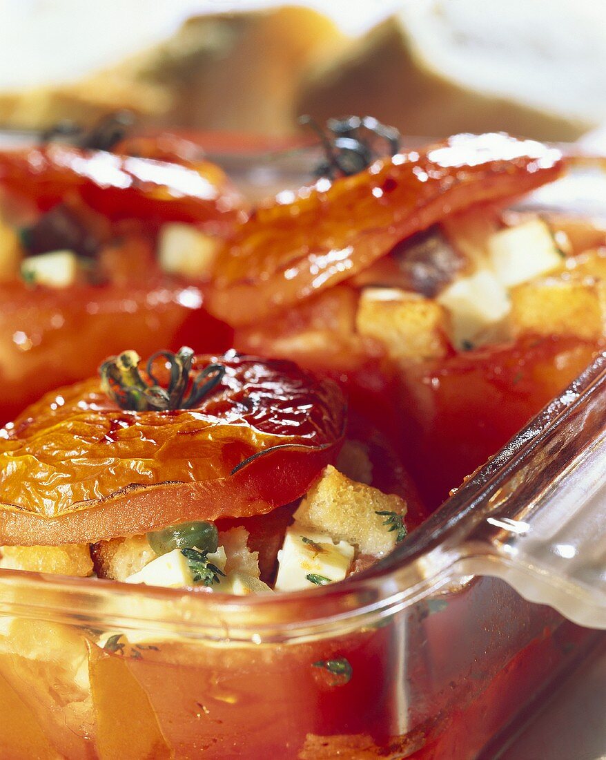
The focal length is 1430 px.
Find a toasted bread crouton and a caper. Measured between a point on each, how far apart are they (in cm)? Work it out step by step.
Toasted bread crouton: pixel (350, 512), depth ≈ 23.6 cm
Caper: pixel (186, 537), depth ≈ 23.1 cm
Offset across the image ≈ 2.7 cm
Depth offset = 23.6 - 23.1 = 0.5 cm
Distance = √(offset across the image² + depth offset²) = √(2.7² + 0.5²) = 2.7 cm
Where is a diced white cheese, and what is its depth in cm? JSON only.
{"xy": [173, 569], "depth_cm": 22.6}
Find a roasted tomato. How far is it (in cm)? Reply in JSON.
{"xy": [366, 220], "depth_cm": 28.8}
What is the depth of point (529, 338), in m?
0.285
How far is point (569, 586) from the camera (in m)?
0.204
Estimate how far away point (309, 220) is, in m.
0.299
